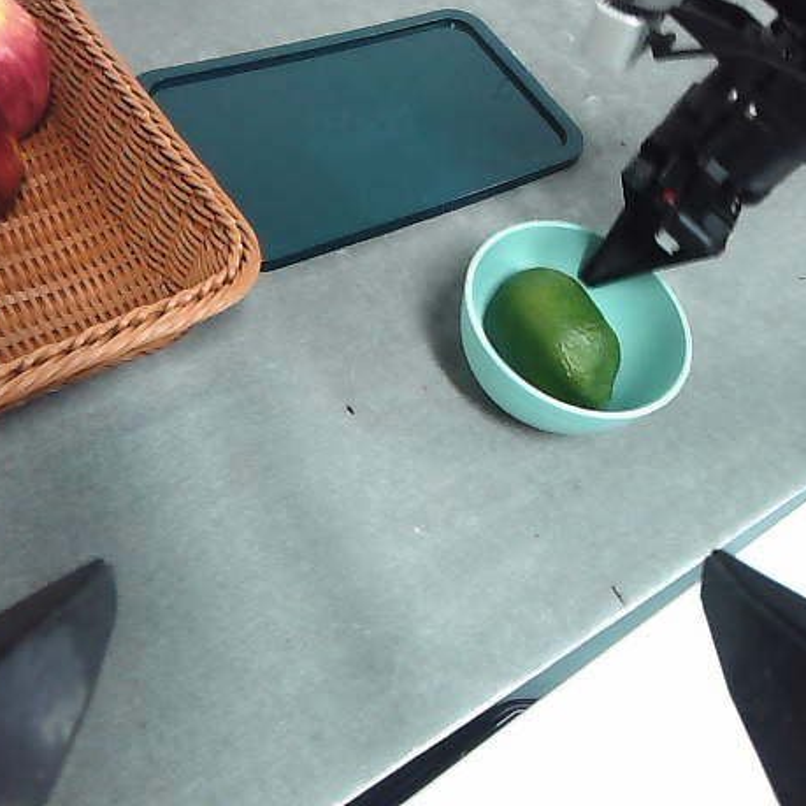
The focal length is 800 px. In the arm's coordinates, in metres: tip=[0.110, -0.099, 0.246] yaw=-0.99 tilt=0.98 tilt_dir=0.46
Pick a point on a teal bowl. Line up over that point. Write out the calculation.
Teal bowl: at (659, 376)
Where the gripper would land: (310, 802)
Error right in the image ≈ 0.161 m
Error up in the image ≈ 0.192 m
Image right, in the arm's axes = (cos(yaw), sin(yaw)) = (cos(-0.99), sin(-0.99)) = (0.549, -0.836)
Image up, in the arm's axes = (-sin(yaw), cos(yaw)) = (0.836, 0.549)
Move = error right · image right + error up · image up = 0.161 · (0.549, -0.836) + 0.192 · (0.836, 0.549) = (0.249, -0.029) m
Goal = tip + move = (0.110, -0.099) + (0.249, -0.029) = (0.359, -0.128) m
Distance to move = √(0.249² + (-0.029)²) = 0.251 m
Lined up to begin with (within 0.02 m)? 0.251 ≥ 0.02, so no
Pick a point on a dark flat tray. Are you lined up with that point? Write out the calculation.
Dark flat tray: at (366, 130)
Where the gripper would land: (310, 802)
Error right in the image ≈ 0.007 m
Error up in the image ≈ 0.386 m
Image right, in the arm's axes = (cos(yaw), sin(yaw)) = (cos(-0.99), sin(-0.99)) = (0.549, -0.836)
Image up, in the arm's axes = (-sin(yaw), cos(yaw)) = (0.836, 0.549)
Move = error right · image right + error up · image up = 0.007 · (0.549, -0.836) + 0.386 · (0.836, 0.549) = (0.327, 0.206) m
Goal = tip + move = (0.110, -0.099) + (0.327, 0.206) = (0.437, 0.107) m
Distance to move = √(0.327² + 0.206²) = 0.386 m
Lined up (within 0.02 m)? 0.386 ≥ 0.02, so no
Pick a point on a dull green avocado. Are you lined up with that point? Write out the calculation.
Dull green avocado: at (554, 336)
Where the gripper would land: (310, 802)
Error right in the image ≈ 0.103 m
Error up in the image ≈ 0.205 m
Image right, in the arm's axes = (cos(yaw), sin(yaw)) = (cos(-0.99), sin(-0.99)) = (0.549, -0.836)
Image up, in the arm's axes = (-sin(yaw), cos(yaw)) = (0.836, 0.549)
Move = error right · image right + error up · image up = 0.103 · (0.549, -0.836) + 0.205 · (0.836, 0.549) = (0.228, 0.026) m
Goal = tip + move = (0.110, -0.099) + (0.228, 0.026) = (0.338, -0.073) m
Distance to move = √(0.228² + 0.026²) = 0.229 m
Lined up (within 0.02 m)? 0.229 ≥ 0.02, so no
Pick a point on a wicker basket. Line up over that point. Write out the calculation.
Wicker basket: at (100, 262)
Where the gripper would land: (310, 802)
Error right in the image ≈ -0.127 m
Error up in the image ≈ 0.244 m
Image right, in the arm's axes = (cos(yaw), sin(yaw)) = (cos(-0.99), sin(-0.99)) = (0.549, -0.836)
Image up, in the arm's axes = (-sin(yaw), cos(yaw)) = (0.836, 0.549)
Move = error right · image right + error up · image up = -0.127 · (0.549, -0.836) + 0.244 · (0.836, 0.549) = (0.134, 0.240) m
Goal = tip + move = (0.110, -0.099) + (0.134, 0.240) = (0.244, 0.141) m
Distance to move = √(0.134² + 0.240²) = 0.275 m
Lined up to begin with (within 0.02 m)? 0.275 ≥ 0.02, so no
